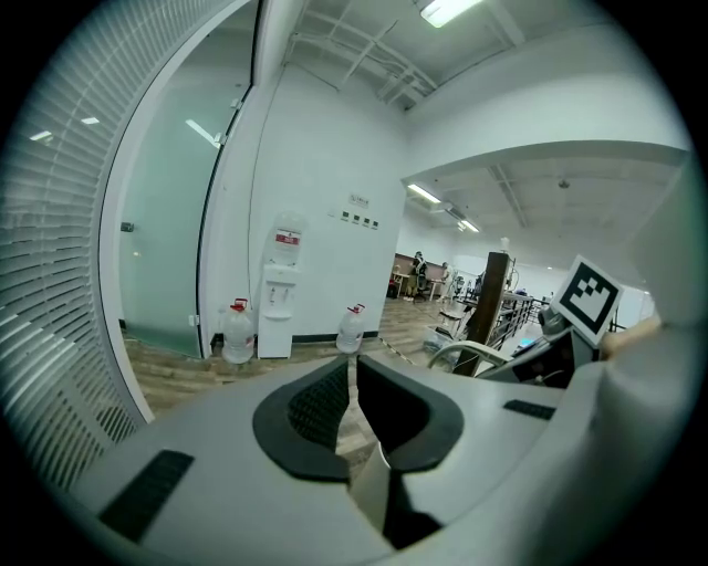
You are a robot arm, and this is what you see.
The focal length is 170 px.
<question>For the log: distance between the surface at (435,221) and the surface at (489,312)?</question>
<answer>458.7 centimeters</answer>
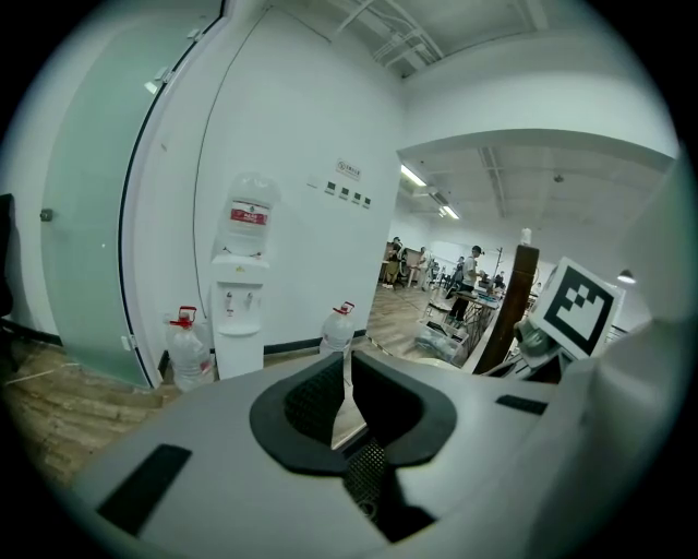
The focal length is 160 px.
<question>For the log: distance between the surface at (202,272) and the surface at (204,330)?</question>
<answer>34.7 centimeters</answer>
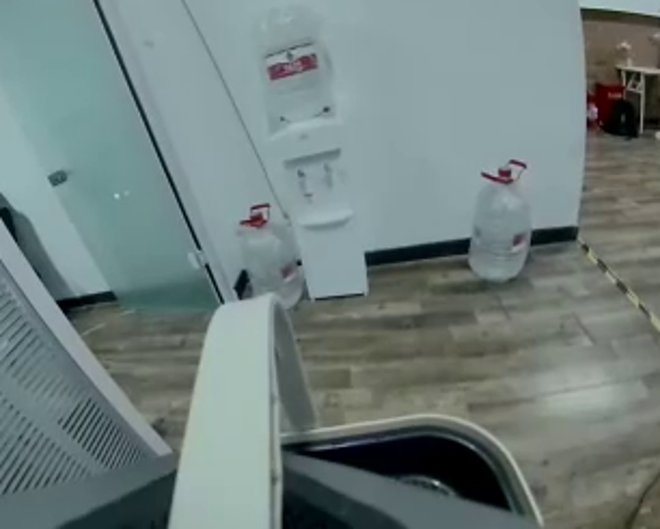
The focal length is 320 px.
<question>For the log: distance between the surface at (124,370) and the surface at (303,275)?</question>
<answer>106.6 centimeters</answer>
